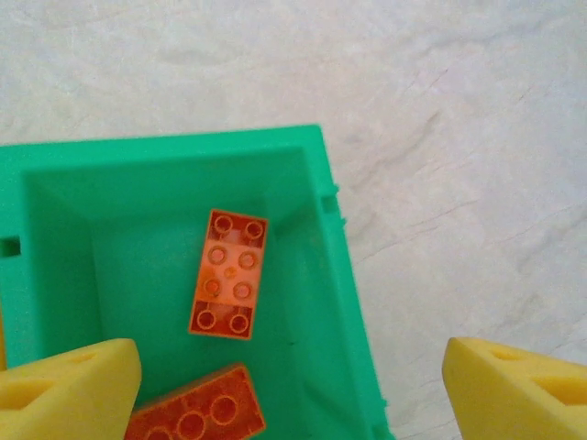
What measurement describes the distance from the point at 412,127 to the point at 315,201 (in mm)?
149

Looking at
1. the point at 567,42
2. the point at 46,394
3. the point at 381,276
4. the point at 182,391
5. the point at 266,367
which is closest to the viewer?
the point at 46,394

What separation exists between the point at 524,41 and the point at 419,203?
184 millimetres

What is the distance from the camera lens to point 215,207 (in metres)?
0.20

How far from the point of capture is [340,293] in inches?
5.52

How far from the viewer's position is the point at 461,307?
0.24 metres

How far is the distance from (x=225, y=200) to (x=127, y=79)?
96 mm

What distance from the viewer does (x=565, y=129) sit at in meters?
0.29

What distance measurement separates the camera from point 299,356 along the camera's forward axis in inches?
7.88

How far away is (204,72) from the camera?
225mm

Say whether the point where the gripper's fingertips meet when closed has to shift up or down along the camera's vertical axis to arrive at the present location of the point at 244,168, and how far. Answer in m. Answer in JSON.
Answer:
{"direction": "up", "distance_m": 0.058}

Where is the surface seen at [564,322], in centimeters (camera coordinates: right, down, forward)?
(20.2, 7.4, 26.1)

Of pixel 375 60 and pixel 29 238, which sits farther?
pixel 375 60

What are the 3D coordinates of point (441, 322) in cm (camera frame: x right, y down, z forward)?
(10.1, 6.7, 23.6)

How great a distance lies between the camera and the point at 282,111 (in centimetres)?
23.4

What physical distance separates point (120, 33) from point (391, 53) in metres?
0.18

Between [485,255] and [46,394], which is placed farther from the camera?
[485,255]

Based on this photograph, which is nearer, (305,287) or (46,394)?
(46,394)

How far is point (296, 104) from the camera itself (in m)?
0.24

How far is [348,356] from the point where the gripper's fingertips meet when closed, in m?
0.05

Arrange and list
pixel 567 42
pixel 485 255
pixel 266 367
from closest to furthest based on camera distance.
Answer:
pixel 266 367, pixel 485 255, pixel 567 42

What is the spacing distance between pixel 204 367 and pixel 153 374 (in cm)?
2.6

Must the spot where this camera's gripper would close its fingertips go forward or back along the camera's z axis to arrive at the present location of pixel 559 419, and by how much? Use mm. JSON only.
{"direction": "back", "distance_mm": 37}

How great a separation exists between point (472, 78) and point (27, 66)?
0.30 meters

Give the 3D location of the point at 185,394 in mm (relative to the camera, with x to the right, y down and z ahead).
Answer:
(-48, 81, 167)

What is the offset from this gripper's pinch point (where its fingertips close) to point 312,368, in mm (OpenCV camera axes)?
(11, 39, 88)

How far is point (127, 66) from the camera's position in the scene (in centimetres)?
21.3
